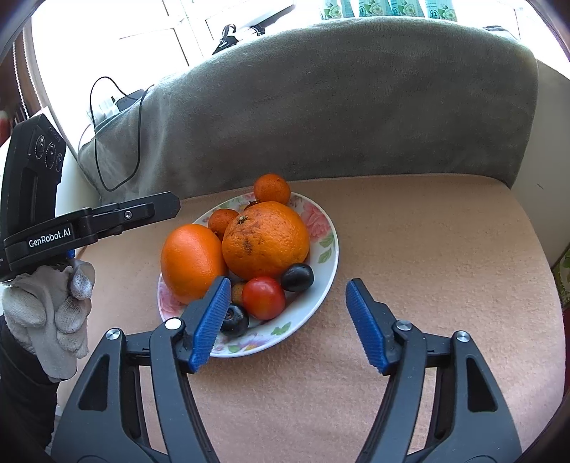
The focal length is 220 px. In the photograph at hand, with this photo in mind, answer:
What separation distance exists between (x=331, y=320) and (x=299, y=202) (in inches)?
4.58

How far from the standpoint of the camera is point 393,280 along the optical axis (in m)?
0.16

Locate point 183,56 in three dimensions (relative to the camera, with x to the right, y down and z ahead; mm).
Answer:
(-482, -787, 713)

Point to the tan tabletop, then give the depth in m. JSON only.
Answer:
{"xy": [427, 249], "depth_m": 0.164}

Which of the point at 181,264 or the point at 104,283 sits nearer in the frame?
the point at 181,264

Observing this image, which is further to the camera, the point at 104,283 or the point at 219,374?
the point at 104,283

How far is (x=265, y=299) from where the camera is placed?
0.462 feet

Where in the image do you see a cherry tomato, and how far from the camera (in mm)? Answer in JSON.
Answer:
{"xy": [264, 297], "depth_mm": 141}

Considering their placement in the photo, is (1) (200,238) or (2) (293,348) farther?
(1) (200,238)

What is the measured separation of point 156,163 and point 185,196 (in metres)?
0.07

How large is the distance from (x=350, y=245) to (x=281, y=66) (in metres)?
0.18

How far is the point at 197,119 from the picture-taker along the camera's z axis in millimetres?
211

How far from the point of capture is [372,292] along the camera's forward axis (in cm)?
15.9

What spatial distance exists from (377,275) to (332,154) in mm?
136

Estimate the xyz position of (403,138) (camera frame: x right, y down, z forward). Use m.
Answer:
(0.120, -0.088, 0.190)

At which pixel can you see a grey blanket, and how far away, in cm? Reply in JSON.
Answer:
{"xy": [320, 106], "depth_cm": 18.7}

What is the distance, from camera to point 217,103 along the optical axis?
0.20 m

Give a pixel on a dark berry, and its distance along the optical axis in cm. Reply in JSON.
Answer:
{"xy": [234, 320], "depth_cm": 13.6}

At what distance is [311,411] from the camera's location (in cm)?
10.6

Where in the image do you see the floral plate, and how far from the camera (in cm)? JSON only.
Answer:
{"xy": [326, 249], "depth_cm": 17.2}

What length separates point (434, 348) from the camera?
0.06m

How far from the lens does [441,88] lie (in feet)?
0.44
